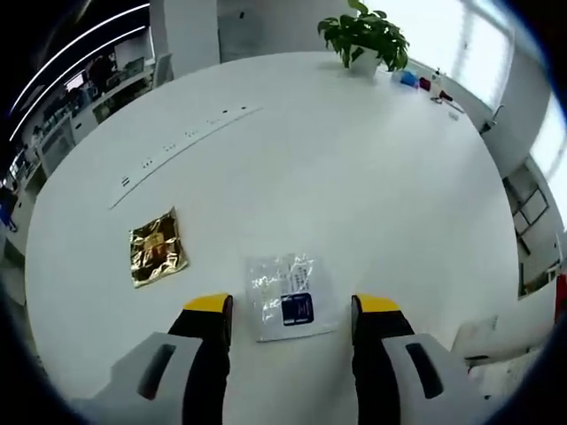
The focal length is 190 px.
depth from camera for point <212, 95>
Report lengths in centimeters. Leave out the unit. 34.8
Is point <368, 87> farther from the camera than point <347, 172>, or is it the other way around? point <368, 87>
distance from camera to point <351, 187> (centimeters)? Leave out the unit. 19.0
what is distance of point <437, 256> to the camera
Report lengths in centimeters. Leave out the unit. 14.4
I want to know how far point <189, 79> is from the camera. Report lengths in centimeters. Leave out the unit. 49.2
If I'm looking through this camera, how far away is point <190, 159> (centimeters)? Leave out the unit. 21.0
